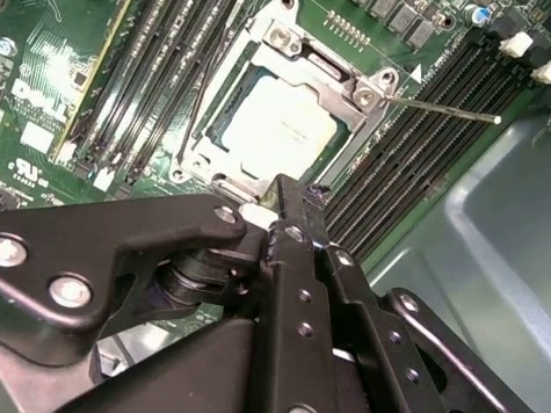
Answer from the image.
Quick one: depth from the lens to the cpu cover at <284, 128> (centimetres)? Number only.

21.2

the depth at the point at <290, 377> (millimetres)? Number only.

69

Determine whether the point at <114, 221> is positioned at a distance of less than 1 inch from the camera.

Nope

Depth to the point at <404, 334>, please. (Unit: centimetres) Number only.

9.6

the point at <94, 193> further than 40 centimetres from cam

Nope

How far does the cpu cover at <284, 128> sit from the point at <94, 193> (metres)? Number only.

0.104

